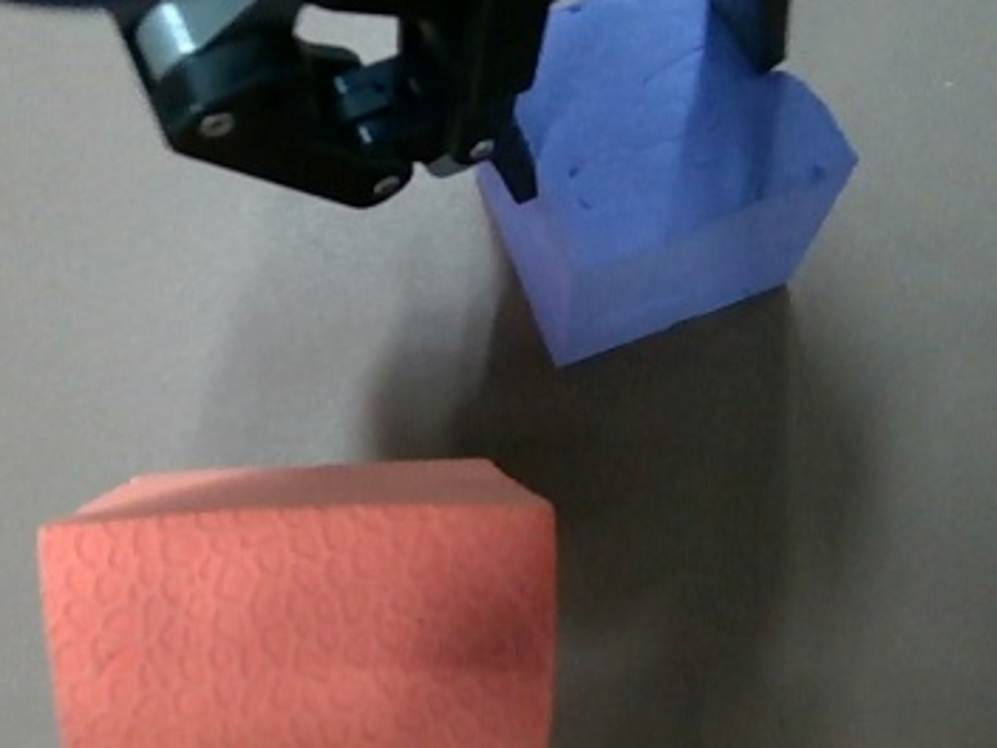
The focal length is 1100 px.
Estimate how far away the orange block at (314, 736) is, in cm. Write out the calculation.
Real size ≈ 5.5 cm
Endpoints: (66, 747), (547, 726)
Apparent size = √((547 - 66)² + (747 - 726)²) = 481 px
Depth = focal length · real size / apparent size = 1100 · 5.5 / 481 = 12.6 cm
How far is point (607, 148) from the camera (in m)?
0.214
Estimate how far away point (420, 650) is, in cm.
12.5
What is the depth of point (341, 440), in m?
0.275
